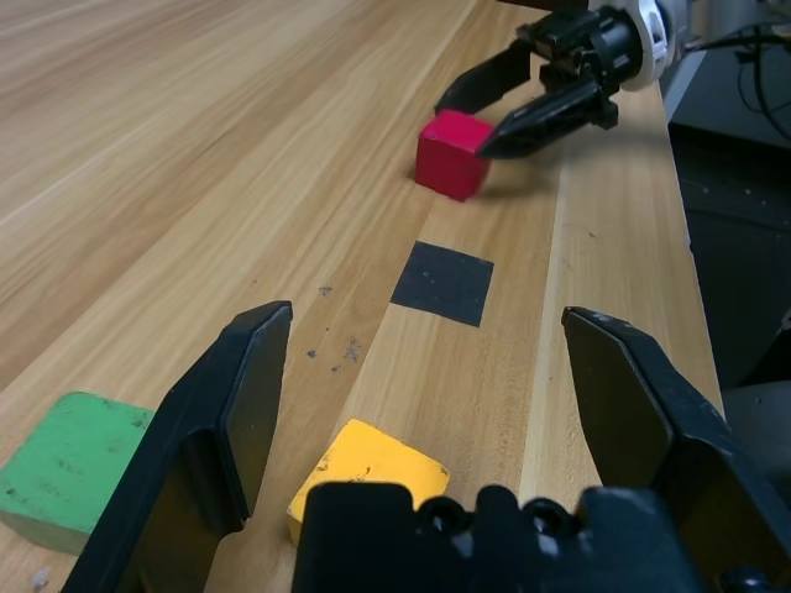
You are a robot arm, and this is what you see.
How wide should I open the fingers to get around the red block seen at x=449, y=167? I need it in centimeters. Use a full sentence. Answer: The physical width of the red block seen at x=449, y=167 comes out to 4.9 centimeters.
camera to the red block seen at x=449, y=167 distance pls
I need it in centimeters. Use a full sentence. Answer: The z-distance from the camera to the red block seen at x=449, y=167 is 32.1 centimeters.
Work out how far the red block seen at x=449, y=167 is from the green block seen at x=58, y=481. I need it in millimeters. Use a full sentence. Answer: The actual distance between the red block seen at x=449, y=167 and the green block seen at x=58, y=481 is close to 264 millimeters.
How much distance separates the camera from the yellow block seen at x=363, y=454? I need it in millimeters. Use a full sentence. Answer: The range from the camera to the yellow block seen at x=363, y=454 is 159 millimeters.
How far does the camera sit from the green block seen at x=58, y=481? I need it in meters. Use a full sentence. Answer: The camera sees the green block seen at x=58, y=481 at a depth of 0.142 meters.
